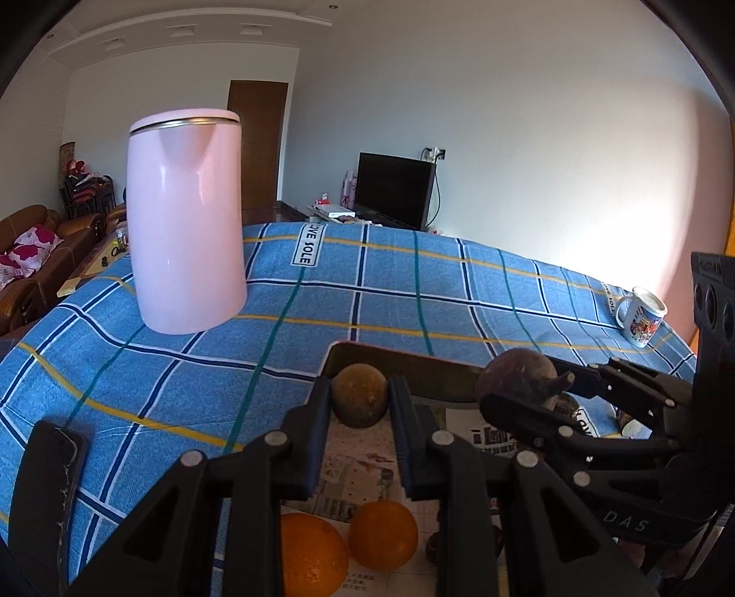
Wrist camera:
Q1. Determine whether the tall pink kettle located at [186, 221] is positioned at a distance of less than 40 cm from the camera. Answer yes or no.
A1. Yes

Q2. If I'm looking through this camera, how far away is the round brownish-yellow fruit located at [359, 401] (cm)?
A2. ~11 cm

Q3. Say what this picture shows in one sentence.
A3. Two black grippers hold round objects above a tray on a blue checked tablecloth, with a pink kettle nearby and a living room in the background.

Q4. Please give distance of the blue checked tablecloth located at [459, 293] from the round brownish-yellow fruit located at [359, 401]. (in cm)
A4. ~31 cm

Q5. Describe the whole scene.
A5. A table covered with a blue checked cloth holds a tall pink kettle, a printed mug and a newspaper-lined tray with orange fruits in it, while black gripper jaws hold a small round brownish object over the tray. A second black gripper on the right holds a dark, round object with a stubby end. Behind the table is a living room with a brown sofa, a black TV and a brown door.

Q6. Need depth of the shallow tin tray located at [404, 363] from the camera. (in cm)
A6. ~20 cm

